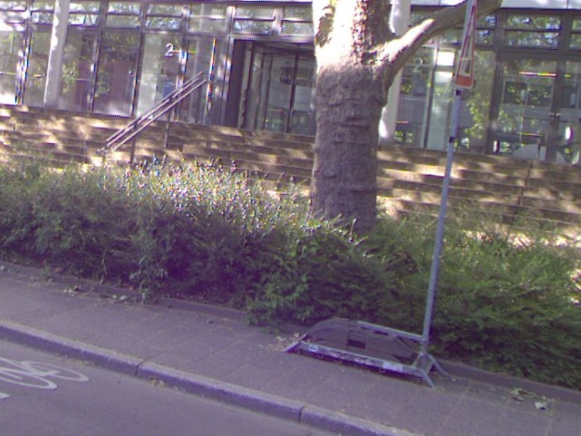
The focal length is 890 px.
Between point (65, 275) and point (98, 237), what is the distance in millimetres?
527

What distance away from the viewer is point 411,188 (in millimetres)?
15719

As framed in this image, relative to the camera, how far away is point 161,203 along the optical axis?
8.98m

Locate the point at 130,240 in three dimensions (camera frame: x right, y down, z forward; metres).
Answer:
(-1.62, 0.24, 9.11)

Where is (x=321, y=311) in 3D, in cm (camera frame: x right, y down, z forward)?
(25, 83, 869)

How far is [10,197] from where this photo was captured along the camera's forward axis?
9.40 m

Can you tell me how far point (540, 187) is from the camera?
51.8 feet

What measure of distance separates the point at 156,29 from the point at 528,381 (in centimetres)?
1726

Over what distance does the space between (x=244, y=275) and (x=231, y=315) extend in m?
0.62

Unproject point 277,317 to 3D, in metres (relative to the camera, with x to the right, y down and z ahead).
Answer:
(-0.14, 0.88, 8.49)

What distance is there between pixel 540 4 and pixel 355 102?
12.6m

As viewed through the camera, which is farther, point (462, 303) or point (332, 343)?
point (462, 303)

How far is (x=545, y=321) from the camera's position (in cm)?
801

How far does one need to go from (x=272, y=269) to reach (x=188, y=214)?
99cm

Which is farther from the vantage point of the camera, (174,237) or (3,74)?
(3,74)

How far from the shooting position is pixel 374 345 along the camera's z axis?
25.2ft

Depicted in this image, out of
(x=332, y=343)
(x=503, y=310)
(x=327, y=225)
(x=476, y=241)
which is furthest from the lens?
(x=476, y=241)

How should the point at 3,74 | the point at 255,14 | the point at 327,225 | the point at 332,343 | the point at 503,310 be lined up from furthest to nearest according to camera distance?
1. the point at 3,74
2. the point at 255,14
3. the point at 327,225
4. the point at 503,310
5. the point at 332,343

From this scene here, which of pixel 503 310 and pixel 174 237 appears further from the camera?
pixel 174 237

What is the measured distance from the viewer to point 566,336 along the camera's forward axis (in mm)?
8157

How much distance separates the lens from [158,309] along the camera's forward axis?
869cm

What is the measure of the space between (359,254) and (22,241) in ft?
11.9

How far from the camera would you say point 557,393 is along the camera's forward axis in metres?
7.83
